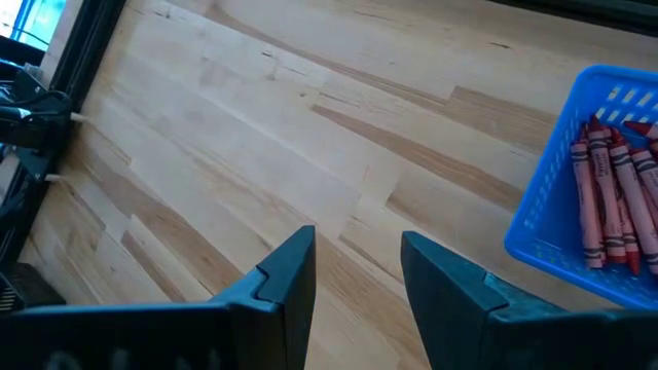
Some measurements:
whats the distance to the blue basket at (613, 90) from the gripper fingers
[cm] Roughly is fine. Return JSON. -> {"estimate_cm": 18}
